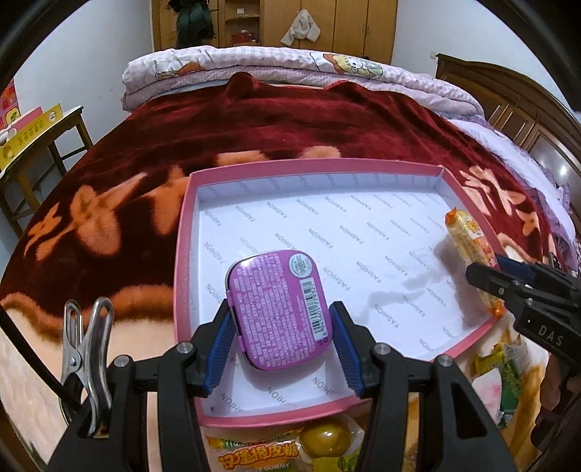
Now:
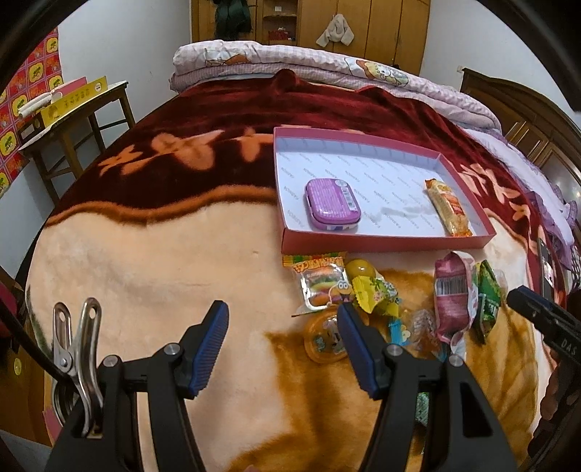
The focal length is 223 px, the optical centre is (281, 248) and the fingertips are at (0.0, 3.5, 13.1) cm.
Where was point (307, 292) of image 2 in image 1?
out of view
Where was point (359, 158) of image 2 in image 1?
[331, 197]
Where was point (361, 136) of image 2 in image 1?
[331, 162]
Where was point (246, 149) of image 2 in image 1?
[160, 211]
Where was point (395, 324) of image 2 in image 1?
out of view
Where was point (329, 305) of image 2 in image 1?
out of view
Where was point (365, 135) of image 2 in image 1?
[336, 157]
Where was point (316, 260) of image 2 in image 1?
[252, 449]
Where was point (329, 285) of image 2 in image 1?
out of view
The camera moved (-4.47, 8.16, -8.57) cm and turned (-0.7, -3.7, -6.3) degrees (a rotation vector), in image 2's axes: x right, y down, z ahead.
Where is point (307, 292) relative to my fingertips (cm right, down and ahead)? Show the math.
Match in image 1: out of view, so can't triangulate
Estimated depth ≈ 14.7 cm
Right of the camera = (x - centre x) * depth / focal length = (307 - 281) * 14.7 / 223 = 1.7 cm
Down from the camera = (y - centre y) * depth / focal length = (292 - 248) * 14.7 / 223 = 2.9 cm
Offset = (right, down, depth) - fingertips = (1.7, 2.9, 14.7) - (0.0, 3.5, 13.1) = (1.7, -0.6, 1.6) cm
Is that point where the fingertips would close? no
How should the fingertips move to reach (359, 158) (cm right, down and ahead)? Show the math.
Match in image 1: (331, 197)
Lens distortion: too large to triangulate
Estimated depth ≈ 27.7 cm
Right of the camera ≈ 10.9 cm
Down from the camera ≈ -12.4 cm
Offset = (right, down, depth) - fingertips = (10.9, -12.4, 27.7) - (0.0, 3.5, 13.1) = (10.9, -15.9, 14.6) cm
Is that point where the fingertips would close? no
